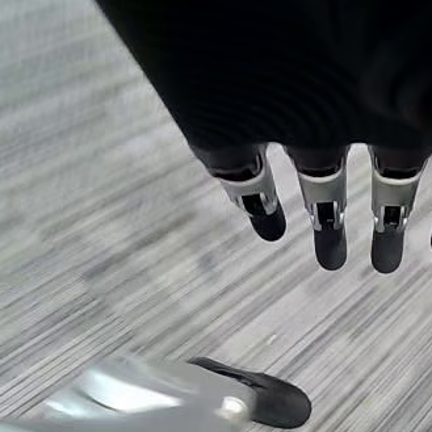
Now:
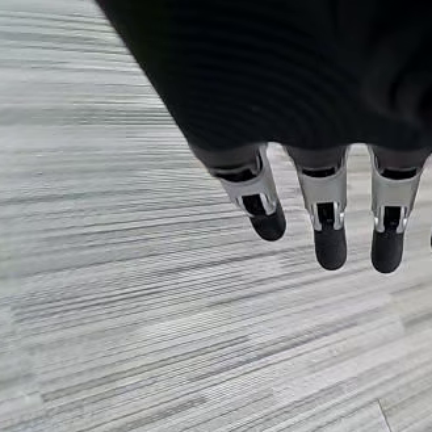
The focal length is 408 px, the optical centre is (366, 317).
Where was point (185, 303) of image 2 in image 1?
hidden
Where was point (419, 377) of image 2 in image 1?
hidden
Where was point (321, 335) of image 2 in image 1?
hidden
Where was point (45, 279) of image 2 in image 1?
[42, 107]
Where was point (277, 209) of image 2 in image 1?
on the gripper
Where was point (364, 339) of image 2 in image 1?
hidden
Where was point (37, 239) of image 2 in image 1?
[19, 71]
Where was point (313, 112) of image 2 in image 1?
on the gripper
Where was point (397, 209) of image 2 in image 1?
on the gripper
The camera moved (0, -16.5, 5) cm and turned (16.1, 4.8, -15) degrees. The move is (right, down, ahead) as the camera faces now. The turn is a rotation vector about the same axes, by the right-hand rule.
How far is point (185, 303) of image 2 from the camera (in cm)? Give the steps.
In image 1: hidden, so can't triangulate
Estimated depth ≈ 55.1 cm
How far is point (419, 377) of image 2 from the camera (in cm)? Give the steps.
In image 1: hidden, so can't triangulate
Estimated depth ≈ 74.5 cm
